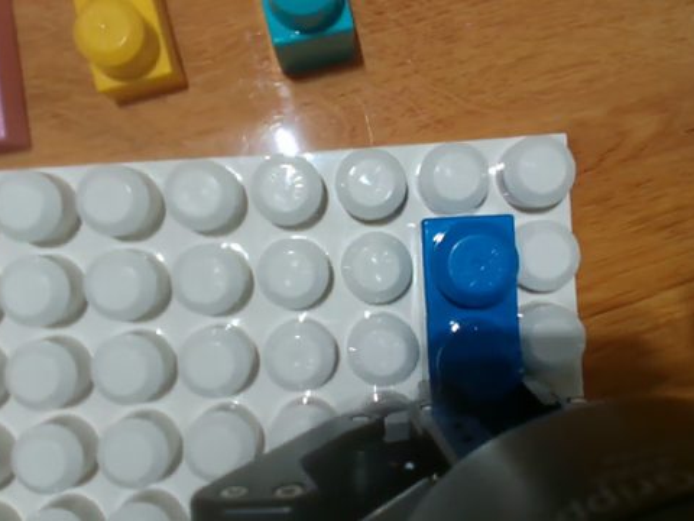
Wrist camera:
So how far away from us is point (615, 323) in this picture?
A: 27.6 centimetres B: 16.3 centimetres
=> A
Compute the depth of point (67, 481) in camera coordinates.
A: 24.8 centimetres B: 17.7 centimetres
=> A
How far back from the lens is point (561, 245)?
A: 51.8 centimetres B: 23.8 centimetres
=> B
Which is farther from the spot the photo was taken from, point (654, 183) or point (448, 158)?
A: point (654, 183) B: point (448, 158)
=> A
Estimate the true distance between point (448, 158) and point (67, 481).
A: 6.9 centimetres B: 11.3 centimetres C: 18.5 centimetres
=> C
What's the distance between point (438, 148) and point (654, 183)?
A: 5.0 centimetres B: 2.4 centimetres C: 10.3 centimetres
=> C
Could you work out the distance between point (159, 47) and point (561, 245)?
A: 17.3 centimetres B: 8.1 centimetres C: 3.8 centimetres D: 37.1 centimetres
=> A
How far is point (159, 47) from where the picture was taken?
A: 92.5 centimetres B: 173.9 centimetres C: 26.1 centimetres D: 49.2 centimetres
=> C
